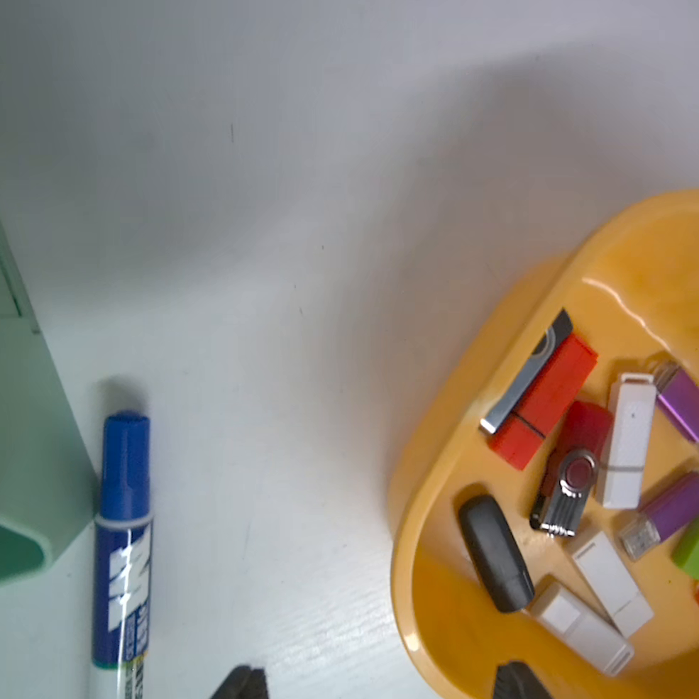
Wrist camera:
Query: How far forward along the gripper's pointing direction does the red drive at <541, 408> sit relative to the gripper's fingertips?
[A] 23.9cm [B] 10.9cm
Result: [B] 10.9cm
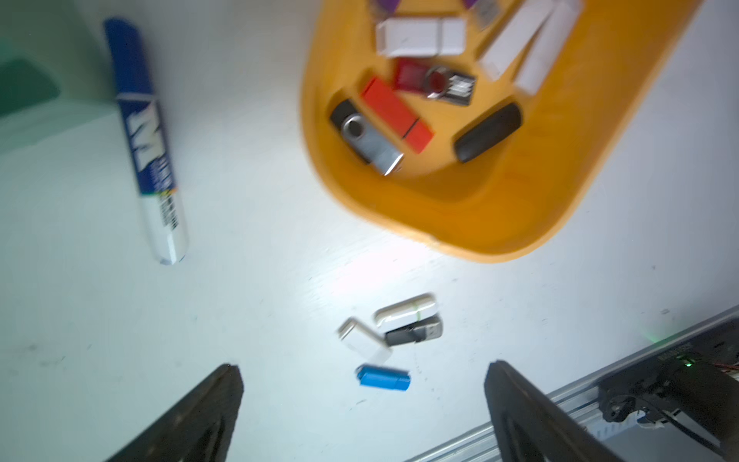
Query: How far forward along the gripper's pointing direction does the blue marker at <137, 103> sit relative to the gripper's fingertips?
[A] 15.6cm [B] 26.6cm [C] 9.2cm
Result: [C] 9.2cm
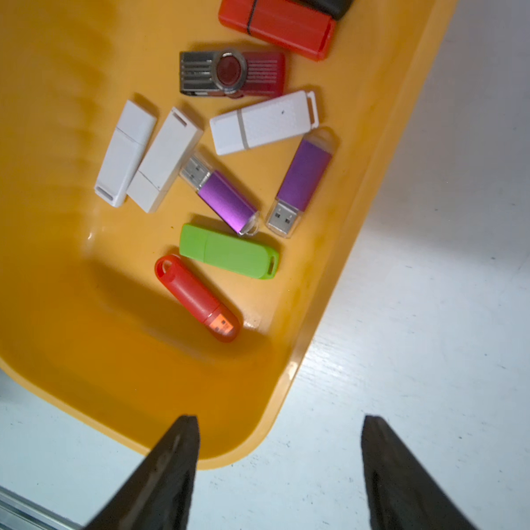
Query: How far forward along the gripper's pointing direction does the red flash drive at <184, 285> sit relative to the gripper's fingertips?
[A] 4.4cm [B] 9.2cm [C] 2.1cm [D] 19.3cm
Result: [B] 9.2cm
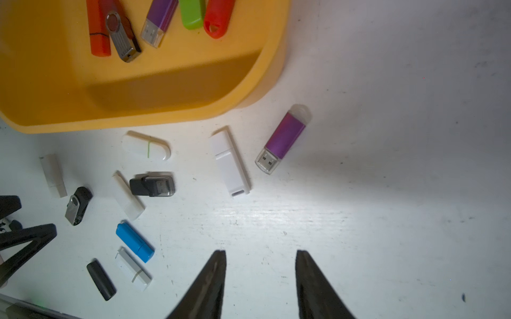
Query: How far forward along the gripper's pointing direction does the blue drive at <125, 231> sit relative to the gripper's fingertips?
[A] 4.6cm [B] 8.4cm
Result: [B] 8.4cm
